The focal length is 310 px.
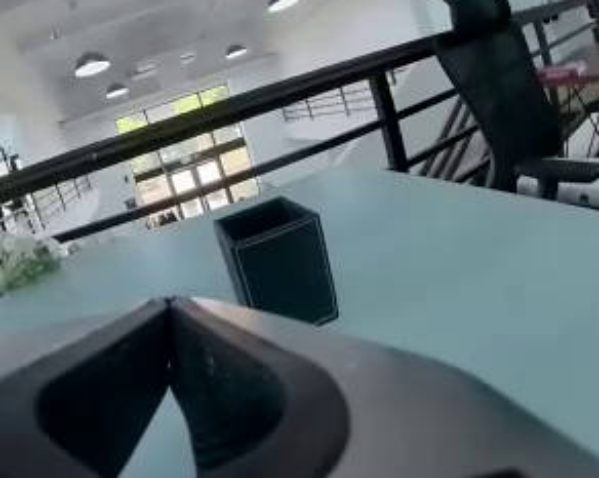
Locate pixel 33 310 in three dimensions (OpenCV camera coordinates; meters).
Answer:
(-0.459, 0.171, 0.446)

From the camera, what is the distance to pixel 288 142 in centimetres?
837.4

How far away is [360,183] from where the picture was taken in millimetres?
772

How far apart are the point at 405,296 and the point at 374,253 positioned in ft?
0.361

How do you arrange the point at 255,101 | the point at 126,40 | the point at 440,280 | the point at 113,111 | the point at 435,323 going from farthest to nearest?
1. the point at 113,111
2. the point at 126,40
3. the point at 255,101
4. the point at 440,280
5. the point at 435,323

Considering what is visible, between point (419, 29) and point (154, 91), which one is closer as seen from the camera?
point (419, 29)

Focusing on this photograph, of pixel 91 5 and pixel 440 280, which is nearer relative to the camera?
pixel 440 280

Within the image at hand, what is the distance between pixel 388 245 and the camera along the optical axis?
1.631 feet

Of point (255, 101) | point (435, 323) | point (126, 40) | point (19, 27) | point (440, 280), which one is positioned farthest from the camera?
point (126, 40)

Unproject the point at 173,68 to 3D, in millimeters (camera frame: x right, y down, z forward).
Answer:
(-2540, -3629, 5589)

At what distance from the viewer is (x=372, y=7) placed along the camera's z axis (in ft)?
14.591

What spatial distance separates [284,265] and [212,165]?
784.6 centimetres

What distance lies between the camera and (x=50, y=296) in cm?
49.5

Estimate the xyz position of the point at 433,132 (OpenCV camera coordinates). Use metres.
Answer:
(1.432, -0.997, 3.219)

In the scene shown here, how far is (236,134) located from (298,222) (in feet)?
26.611

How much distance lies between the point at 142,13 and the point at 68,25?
1390 mm

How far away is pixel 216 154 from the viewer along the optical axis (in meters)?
7.593

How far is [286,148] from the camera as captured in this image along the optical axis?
27.553 ft

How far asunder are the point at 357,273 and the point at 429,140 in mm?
3201

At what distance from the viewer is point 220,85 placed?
21.155 ft

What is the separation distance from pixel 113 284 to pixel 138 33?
20.477 ft

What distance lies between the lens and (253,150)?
8.087 m

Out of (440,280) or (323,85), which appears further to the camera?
(323,85)
